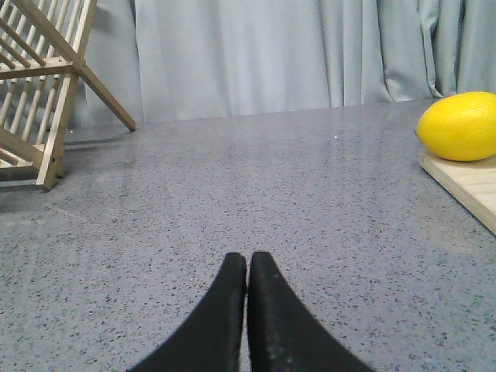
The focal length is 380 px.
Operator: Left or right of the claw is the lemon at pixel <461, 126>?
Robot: right
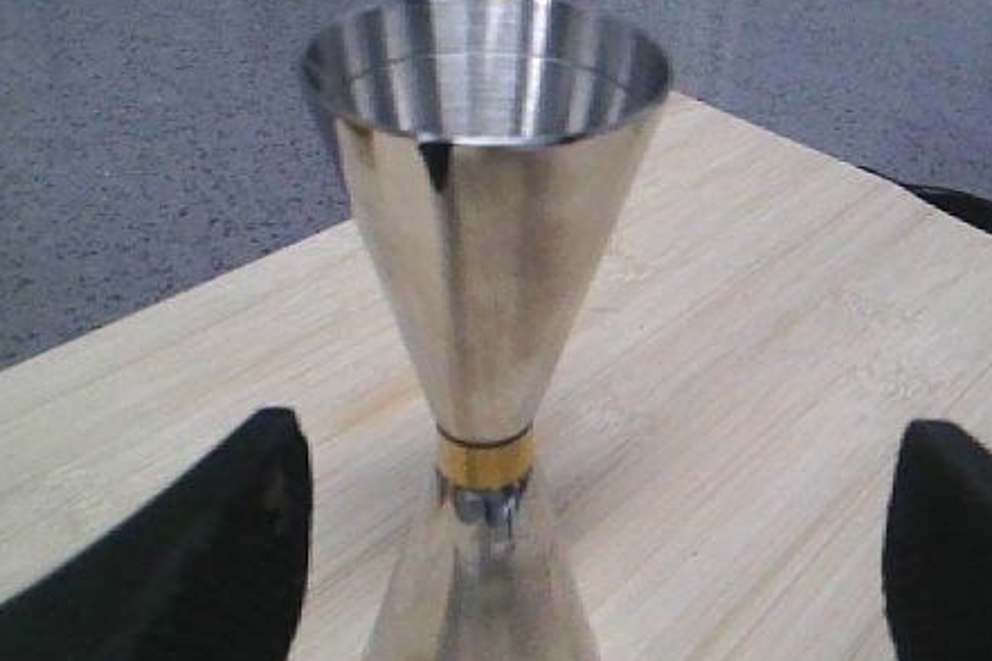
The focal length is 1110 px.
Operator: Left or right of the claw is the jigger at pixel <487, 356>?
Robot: left
